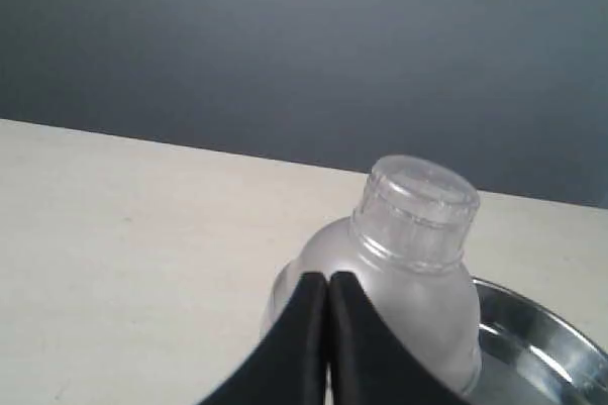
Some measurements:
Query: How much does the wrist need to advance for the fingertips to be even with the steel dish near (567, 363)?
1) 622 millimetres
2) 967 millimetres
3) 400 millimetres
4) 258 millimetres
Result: 4)
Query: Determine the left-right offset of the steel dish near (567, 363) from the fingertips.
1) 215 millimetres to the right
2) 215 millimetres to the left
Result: 1)
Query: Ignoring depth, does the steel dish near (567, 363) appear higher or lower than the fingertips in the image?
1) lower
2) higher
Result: 1)
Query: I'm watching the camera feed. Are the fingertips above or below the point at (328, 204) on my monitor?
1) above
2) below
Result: 2)
